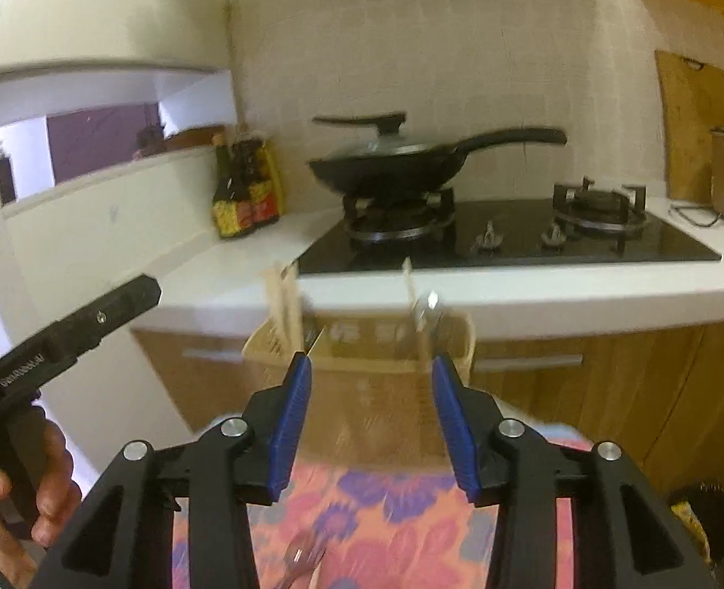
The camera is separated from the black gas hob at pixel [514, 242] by 0.49 metres.
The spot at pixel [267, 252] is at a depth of 0.66 metres.
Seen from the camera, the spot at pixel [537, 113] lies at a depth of 0.72 metres.
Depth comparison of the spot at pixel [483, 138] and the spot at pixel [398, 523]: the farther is the spot at pixel [483, 138].
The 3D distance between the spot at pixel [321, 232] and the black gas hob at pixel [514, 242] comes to 0.42 metres.
